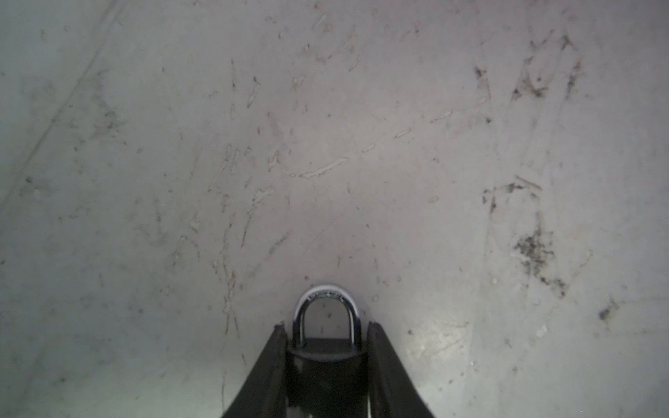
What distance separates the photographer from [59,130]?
10.2 cm

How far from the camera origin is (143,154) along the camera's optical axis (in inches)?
3.95

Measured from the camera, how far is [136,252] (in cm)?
10.2

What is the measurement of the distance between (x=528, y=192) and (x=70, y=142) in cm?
19.3

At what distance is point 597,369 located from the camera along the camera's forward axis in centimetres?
9.4

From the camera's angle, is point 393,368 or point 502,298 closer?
point 393,368

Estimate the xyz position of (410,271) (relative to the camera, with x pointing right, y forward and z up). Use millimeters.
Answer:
(34, 96, -25)

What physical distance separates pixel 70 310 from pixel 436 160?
0.169 m

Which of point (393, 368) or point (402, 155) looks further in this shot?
point (402, 155)

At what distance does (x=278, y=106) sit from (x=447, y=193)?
7.7 centimetres

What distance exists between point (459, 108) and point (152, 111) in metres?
0.127

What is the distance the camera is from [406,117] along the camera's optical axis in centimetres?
9.5

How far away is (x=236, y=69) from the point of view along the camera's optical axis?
0.098 metres

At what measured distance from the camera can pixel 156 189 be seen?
0.100 m

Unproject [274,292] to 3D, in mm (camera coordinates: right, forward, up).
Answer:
(-23, 99, -34)

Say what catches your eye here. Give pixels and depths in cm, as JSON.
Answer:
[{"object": "silver shackle", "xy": [328, 300], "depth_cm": 9.8}, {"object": "black padlock", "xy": [326, 365], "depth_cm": 8.2}]

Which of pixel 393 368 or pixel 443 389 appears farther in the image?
pixel 443 389

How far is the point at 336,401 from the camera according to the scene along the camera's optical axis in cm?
8.1
